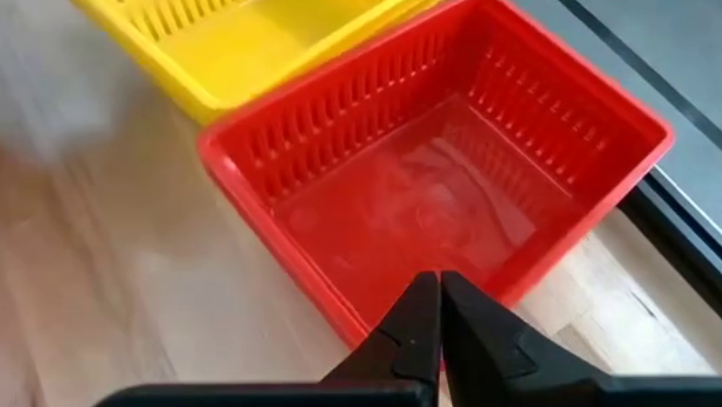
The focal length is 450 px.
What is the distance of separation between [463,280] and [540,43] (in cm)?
15.2

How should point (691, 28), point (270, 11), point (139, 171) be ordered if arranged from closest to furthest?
point (139, 171) → point (270, 11) → point (691, 28)

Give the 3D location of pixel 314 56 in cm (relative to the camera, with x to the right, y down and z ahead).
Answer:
(-1.9, -6.1, 19.0)

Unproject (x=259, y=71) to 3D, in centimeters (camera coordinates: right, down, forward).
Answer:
(-5.6, -7.4, 25.8)

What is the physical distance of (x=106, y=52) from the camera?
0.847ft

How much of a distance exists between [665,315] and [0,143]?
331mm

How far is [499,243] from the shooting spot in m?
0.216

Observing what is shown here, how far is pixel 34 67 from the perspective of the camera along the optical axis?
0.250m

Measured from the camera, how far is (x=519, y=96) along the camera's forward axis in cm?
22.5

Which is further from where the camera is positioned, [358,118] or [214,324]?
[358,118]

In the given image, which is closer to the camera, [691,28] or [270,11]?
[270,11]

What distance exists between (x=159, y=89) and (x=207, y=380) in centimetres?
15.4

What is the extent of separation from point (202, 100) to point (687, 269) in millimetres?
243

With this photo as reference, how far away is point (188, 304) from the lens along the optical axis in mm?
195

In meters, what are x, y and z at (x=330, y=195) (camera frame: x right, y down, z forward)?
(-0.014, -0.004, 0.223)

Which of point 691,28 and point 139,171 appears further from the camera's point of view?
point 691,28

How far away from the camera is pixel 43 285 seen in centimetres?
19.5

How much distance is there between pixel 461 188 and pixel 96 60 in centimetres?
20.8

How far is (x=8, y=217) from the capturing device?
0.685ft

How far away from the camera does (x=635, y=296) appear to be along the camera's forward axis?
8.24 inches

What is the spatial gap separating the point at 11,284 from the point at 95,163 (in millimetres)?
62

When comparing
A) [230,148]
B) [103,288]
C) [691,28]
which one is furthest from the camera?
[691,28]

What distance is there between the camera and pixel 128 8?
0.243 metres
